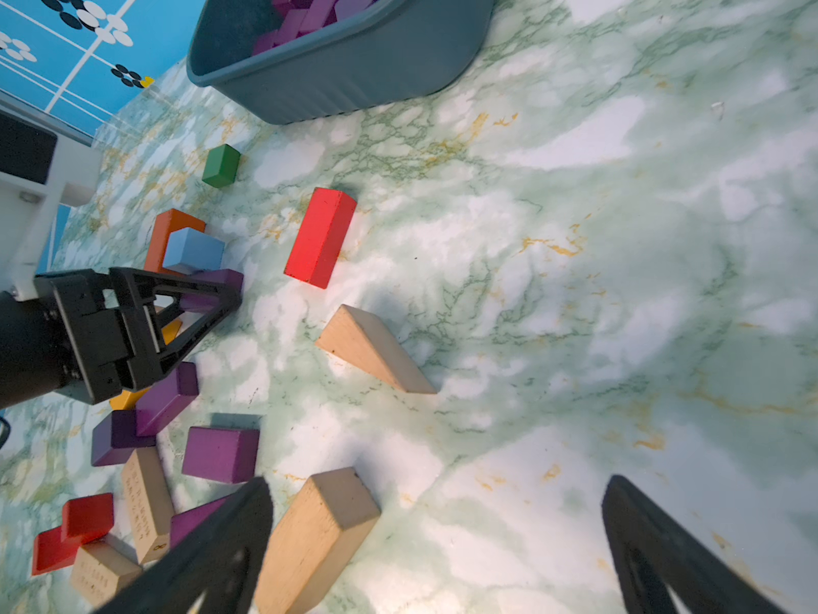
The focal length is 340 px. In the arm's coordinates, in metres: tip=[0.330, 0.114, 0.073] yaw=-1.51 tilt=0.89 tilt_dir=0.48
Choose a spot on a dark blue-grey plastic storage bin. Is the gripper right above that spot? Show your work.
Dark blue-grey plastic storage bin: pixel (396, 52)
Going straight down, the gripper lands at: (496, 471)
Gap right in the image ~ -0.029 m
Gap up in the image ~ 0.195 m
Image right, in the arm's axes = (cos(yaw), sin(yaw)) = (cos(-1.51), sin(-1.51)) = (0.061, -0.998)
Image up, in the arm's axes = (-sin(yaw), cos(yaw)) = (0.998, 0.061)
Move = gap right * image right + gap up * image up = -0.029 * (0.061, -0.998) + 0.195 * (0.998, 0.061) = (0.193, 0.041) m
Goal = tip + move = (0.330, 0.114) + (0.193, 0.041) = (0.523, 0.155) m
Distance to move = sqrt(0.193**2 + 0.041**2) = 0.197 m
Lined up (within 0.02 m)? 0.197 >= 0.02, so no
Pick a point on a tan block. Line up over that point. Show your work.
Tan block: pixel (328, 521)
Going straight down, the gripper lands at: (496, 471)
Gap right in the image ~ -0.067 m
Gap up in the image ~ -0.019 m
Image right, in the arm's axes = (cos(yaw), sin(yaw)) = (cos(-1.51), sin(-1.51)) = (0.061, -0.998)
Image up, in the arm's axes = (-sin(yaw), cos(yaw)) = (0.998, 0.061)
Move = gap right * image right + gap up * image up = -0.067 * (0.061, -0.998) + (-0.019) * (0.998, 0.061) = (-0.023, 0.066) m
Goal = tip + move = (0.330, 0.114) + (-0.023, 0.066) = (0.307, 0.180) m
Distance to move = sqrt((-0.023)**2 + 0.066**2) = 0.070 m
Lined up before moving (within 0.02 m)? 0.070 >= 0.02, so no
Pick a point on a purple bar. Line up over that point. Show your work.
Purple bar: pixel (195, 303)
Going straight down, the gripper lands at: (496, 471)
Gap right in the image ~ -0.219 m
Gap up in the image ~ 0.098 m
Image right, in the arm's axes = (cos(yaw), sin(yaw)) = (cos(-1.51), sin(-1.51)) = (0.061, -0.998)
Image up, in the arm's axes = (-sin(yaw), cos(yaw)) = (0.998, 0.061)
Move = gap right * image right + gap up * image up = -0.219 * (0.061, -0.998) + 0.098 * (0.998, 0.061) = (0.084, 0.225) m
Goal = tip + move = (0.330, 0.114) + (0.084, 0.225) = (0.414, 0.339) m
Distance to move = sqrt(0.084**2 + 0.225**2) = 0.240 m
Lined up before moving (within 0.02 m)? 0.240 >= 0.02, so no
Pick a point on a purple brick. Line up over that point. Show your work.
Purple brick: pixel (171, 393)
Going straight down, the gripper lands at: (496, 471)
Gap right in the image ~ -0.247 m
Gap up in the image ~ 0.038 m
Image right, in the arm's axes = (cos(yaw), sin(yaw)) = (cos(-1.51), sin(-1.51)) = (0.061, -0.998)
Image up, in the arm's axes = (-sin(yaw), cos(yaw)) = (0.998, 0.061)
Move = gap right * image right + gap up * image up = -0.247 * (0.061, -0.998) + 0.038 * (0.998, 0.061) = (0.023, 0.249) m
Goal = tip + move = (0.330, 0.114) + (0.023, 0.249) = (0.353, 0.363) m
Distance to move = sqrt(0.023**2 + 0.249**2) = 0.250 m
Lined up before moving (within 0.02 m)? 0.250 >= 0.02, so no
